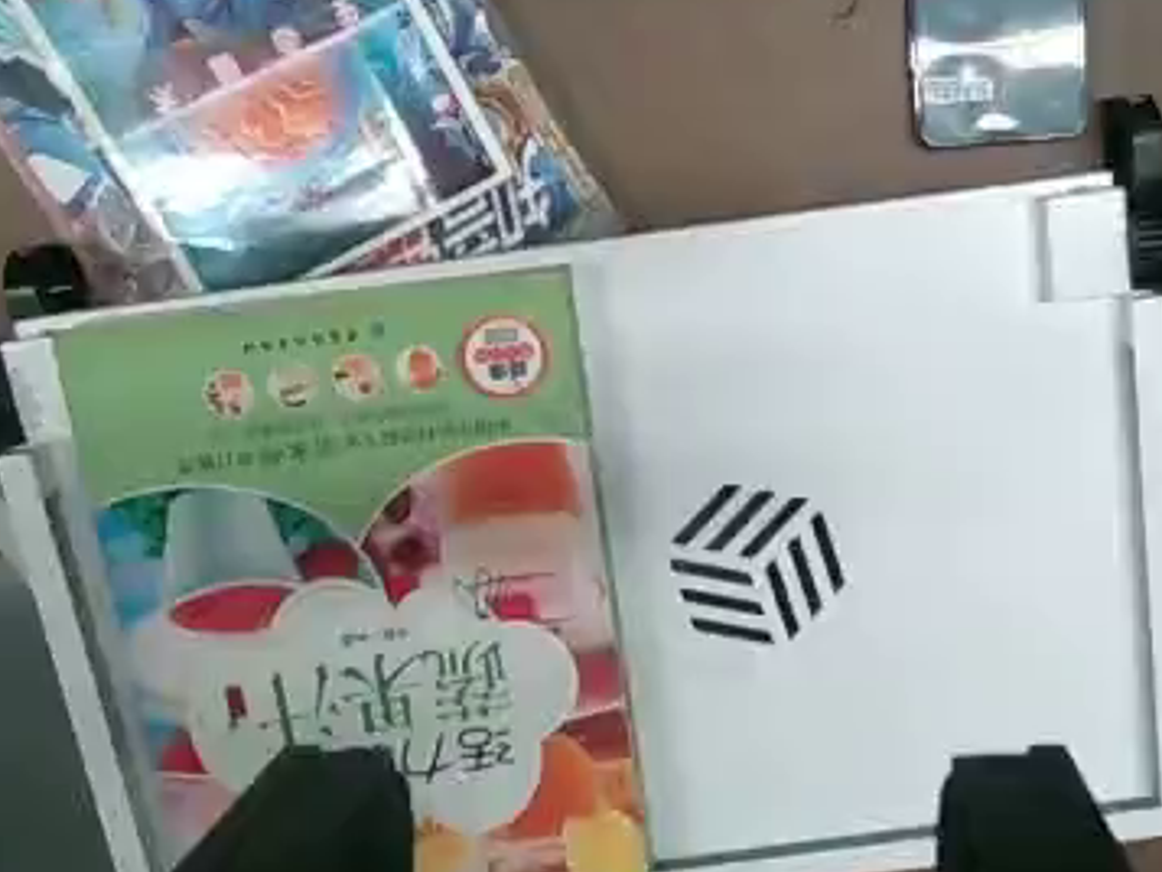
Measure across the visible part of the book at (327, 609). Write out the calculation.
Physical span ≈ 18.9 cm
Opposite edges: (101, 640), (608, 571)
Span in pixels = √((608 − 101)² + (640 − 571)²) = 512 px
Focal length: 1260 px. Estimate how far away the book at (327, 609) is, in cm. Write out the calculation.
Distance = focal length × physical span ÷ span in pixels = 1260 × 18.9 ÷ 512 = 46.5 cm
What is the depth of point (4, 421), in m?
0.436
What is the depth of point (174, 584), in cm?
45.3
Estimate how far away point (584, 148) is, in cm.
55.1
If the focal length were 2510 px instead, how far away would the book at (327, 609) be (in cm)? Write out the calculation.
Distance = focal length × physical span ÷ span in pixels = 2510 × 18.9 ÷ 512 = 92.7 cm
